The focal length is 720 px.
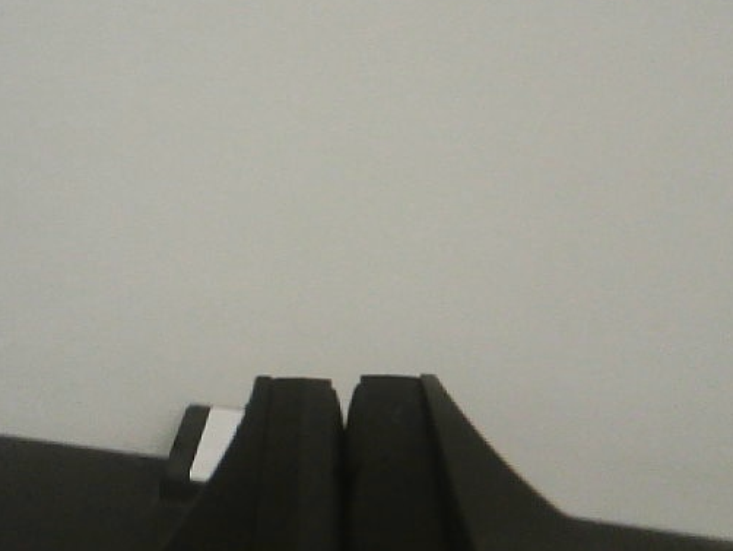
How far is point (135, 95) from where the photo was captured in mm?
785

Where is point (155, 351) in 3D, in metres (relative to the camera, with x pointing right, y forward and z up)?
(-0.245, 0.838, -0.088)

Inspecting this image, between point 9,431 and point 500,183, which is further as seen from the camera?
point 9,431

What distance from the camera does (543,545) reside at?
0.250 feet

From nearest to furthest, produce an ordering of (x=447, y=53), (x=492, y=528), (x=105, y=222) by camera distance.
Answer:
(x=492, y=528) → (x=447, y=53) → (x=105, y=222)

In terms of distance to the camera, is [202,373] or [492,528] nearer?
[492,528]

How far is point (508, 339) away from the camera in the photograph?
809 mm

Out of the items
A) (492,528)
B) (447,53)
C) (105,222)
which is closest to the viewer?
(492,528)

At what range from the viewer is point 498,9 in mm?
746

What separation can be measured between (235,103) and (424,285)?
289 millimetres

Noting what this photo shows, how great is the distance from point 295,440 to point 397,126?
0.701 m

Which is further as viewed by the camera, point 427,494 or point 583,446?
point 583,446

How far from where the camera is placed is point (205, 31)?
2.517 feet

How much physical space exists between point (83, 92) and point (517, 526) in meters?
0.815

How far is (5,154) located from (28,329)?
205 mm

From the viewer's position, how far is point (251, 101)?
0.779 metres

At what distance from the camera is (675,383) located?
806 millimetres

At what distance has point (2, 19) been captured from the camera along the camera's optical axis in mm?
778

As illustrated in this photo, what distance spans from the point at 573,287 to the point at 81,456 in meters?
0.589

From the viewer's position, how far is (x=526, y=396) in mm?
820

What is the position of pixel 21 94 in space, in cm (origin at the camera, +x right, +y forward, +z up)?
(-38.6, 79.3, 20.3)

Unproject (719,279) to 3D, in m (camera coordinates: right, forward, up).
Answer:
(0.372, 0.784, -0.004)

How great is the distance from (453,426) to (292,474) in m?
0.024
